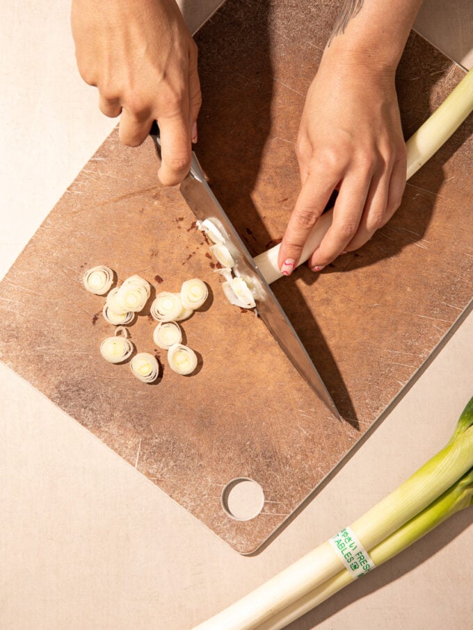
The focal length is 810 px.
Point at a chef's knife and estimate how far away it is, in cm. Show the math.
Location: (251, 275)
Edge pixels: (155, 125), (339, 419)
Size in pixels = sqrt((339 - 155)**2 + (419 - 125)**2) = 347 px
Real size ~ 23.5 cm
Distance = focal length * real size / size in pixels = 810 * 23.5 / 347 = 54.9 cm
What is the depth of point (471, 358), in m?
0.59
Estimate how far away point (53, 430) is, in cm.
59.2
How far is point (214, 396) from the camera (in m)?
0.57
